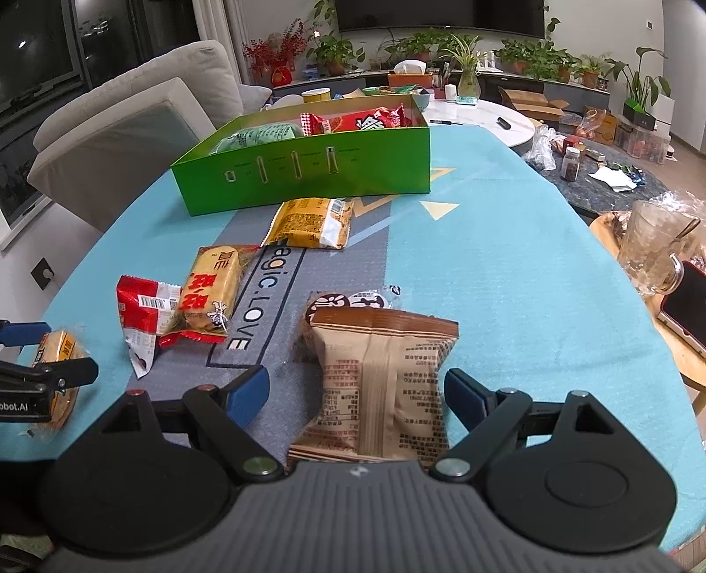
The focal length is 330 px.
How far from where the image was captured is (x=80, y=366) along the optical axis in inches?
6.23

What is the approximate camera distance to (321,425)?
0.452ft

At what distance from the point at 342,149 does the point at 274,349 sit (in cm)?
19.7

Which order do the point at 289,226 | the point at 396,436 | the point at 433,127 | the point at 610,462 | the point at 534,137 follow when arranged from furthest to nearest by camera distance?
1. the point at 534,137
2. the point at 433,127
3. the point at 289,226
4. the point at 396,436
5. the point at 610,462

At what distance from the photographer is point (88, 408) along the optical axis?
0.167 metres

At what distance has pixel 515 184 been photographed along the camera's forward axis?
31.3cm

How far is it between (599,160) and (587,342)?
100.6 cm

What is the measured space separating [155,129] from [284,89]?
6.613 ft

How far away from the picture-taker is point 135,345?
7.26 inches

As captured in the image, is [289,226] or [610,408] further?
[289,226]

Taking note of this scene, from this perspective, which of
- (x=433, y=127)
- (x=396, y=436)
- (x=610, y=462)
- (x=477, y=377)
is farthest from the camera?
(x=433, y=127)

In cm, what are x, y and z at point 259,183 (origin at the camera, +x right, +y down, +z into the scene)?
(-10.1, -11.3, 31.8)

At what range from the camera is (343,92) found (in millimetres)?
2048

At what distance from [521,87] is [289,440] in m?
2.658

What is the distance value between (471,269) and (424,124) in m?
0.168

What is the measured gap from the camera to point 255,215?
1.056 ft

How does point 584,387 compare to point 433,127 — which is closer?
point 584,387

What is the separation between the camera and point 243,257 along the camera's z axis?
24.6 cm

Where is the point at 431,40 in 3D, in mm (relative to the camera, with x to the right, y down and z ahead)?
(532, -1779, 1762)

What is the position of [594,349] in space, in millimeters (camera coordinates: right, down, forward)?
(146, 35, 160)

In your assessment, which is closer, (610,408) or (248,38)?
(610,408)

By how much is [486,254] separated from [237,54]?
255.5cm

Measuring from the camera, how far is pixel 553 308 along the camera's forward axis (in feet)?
0.621
